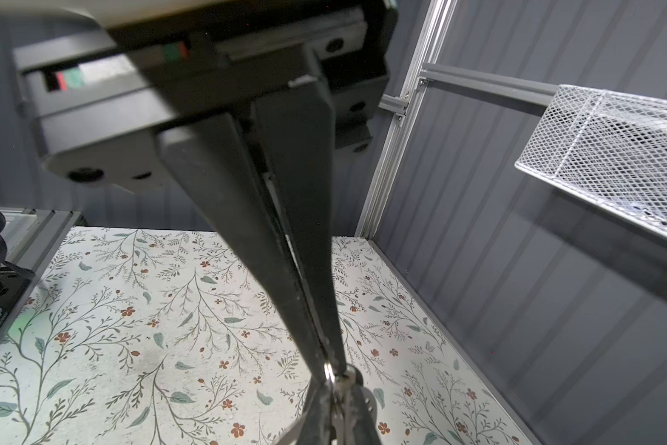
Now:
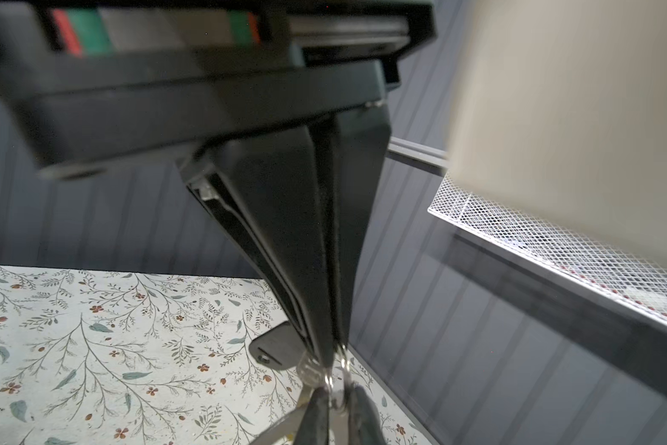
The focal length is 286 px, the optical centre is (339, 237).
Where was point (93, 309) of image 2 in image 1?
[202, 264]
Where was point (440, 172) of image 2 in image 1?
[538, 112]
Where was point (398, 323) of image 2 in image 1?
[478, 287]
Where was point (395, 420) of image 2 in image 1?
[466, 384]
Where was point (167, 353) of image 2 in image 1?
[257, 303]
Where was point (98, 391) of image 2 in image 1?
[207, 330]
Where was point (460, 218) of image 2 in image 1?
[558, 172]
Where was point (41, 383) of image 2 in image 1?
[171, 321]
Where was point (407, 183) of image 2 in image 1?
[496, 126]
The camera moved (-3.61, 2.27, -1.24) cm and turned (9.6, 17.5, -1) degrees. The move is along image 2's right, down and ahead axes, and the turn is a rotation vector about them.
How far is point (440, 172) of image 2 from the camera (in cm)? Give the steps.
Same point in image 1: (538, 112)
Lens distortion: small, but non-square pixels can throw off triangulation
Estimated depth ≈ 62.4 cm
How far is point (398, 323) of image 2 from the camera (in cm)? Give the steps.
Same point in image 1: (478, 287)
Lens distortion: small
Without the rotation = (478, 287) rotated by (-9.6, -17.5, 1) degrees = (383, 333)
Shift in x = 383 - 398 = -15 px
Pixels from centre = 383 - 339 = 44 px
Depth = (focal length × move right - pixels from centre × move ahead) / shift = (286 × (-3.61) - 44 × (-1.24)) / (-15) = (-1032.46 - (-54.56)) / (-15) = -977.9 / (-15) = 65.2 cm
